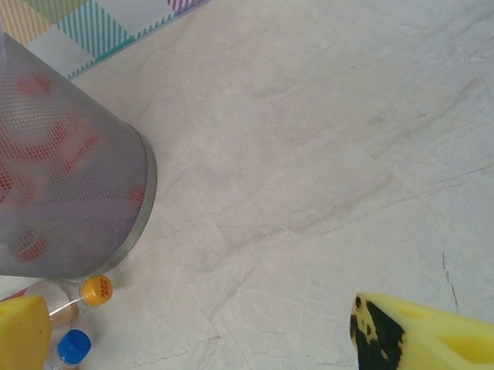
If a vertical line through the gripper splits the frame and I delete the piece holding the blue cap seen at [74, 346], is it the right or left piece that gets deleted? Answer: Left
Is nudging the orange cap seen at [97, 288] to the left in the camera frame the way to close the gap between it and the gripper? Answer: No
